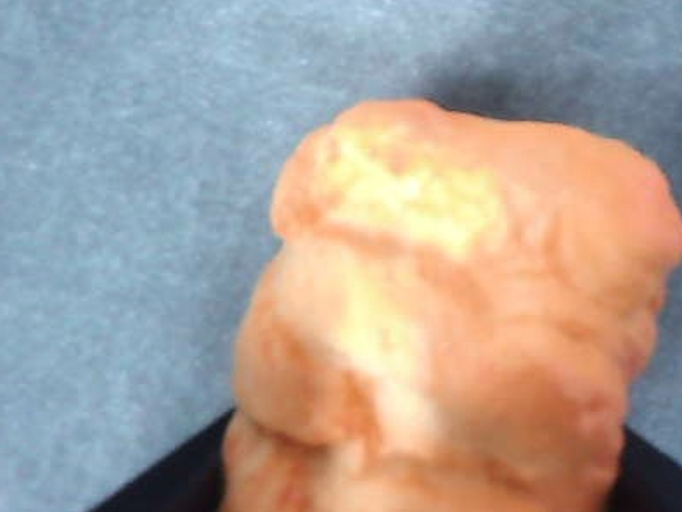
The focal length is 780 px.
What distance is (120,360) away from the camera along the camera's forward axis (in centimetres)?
14.4

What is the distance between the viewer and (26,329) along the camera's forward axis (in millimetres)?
147

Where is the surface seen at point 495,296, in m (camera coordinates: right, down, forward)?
(0.018, 0.005, 0.088)

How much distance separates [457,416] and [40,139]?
0.326 ft

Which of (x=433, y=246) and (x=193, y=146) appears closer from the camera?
(x=433, y=246)

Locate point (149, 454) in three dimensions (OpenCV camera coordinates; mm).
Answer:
(-33, 35, 142)

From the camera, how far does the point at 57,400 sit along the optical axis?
0.145m

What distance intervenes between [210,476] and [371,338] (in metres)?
0.030

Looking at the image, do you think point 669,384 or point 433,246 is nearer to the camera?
point 433,246

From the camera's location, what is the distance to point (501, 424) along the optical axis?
8.4 cm

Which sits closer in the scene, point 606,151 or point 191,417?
point 606,151

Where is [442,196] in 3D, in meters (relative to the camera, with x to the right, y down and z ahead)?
(0.012, -0.007, 0.091)

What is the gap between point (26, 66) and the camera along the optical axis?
0.485 feet

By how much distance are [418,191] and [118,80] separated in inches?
2.98

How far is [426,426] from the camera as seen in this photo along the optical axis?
8.5cm

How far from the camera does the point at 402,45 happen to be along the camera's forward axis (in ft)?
0.449

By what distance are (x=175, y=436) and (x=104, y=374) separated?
0.67 inches

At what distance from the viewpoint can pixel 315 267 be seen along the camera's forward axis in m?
0.094

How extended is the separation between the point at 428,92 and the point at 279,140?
28 millimetres

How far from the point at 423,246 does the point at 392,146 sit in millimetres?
14

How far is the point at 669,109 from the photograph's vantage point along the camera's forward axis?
0.129 m
